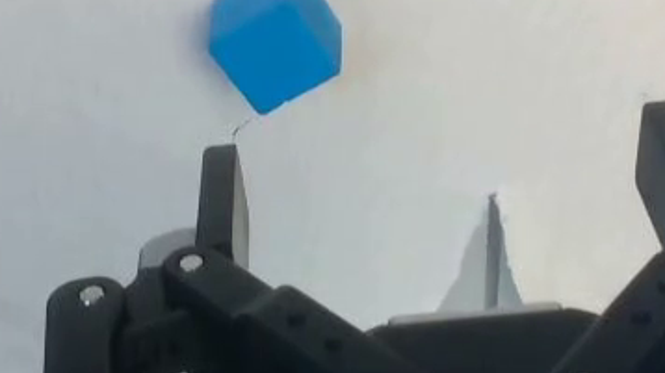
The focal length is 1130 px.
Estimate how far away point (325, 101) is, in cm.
63.5
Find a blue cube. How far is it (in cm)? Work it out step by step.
Pixel: (275, 32)
Endpoints: (223, 69), (327, 4)
Size in pixels = sqrt((327 - 223)^2 + (69 - 4)^2) = 123 px
Physical size: about 6.5 cm
Distance = focal length * physical size / size in pixels = 1130 * 6.5 / 123 = 59.7 cm
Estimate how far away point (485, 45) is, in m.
0.607
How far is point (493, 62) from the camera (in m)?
0.614
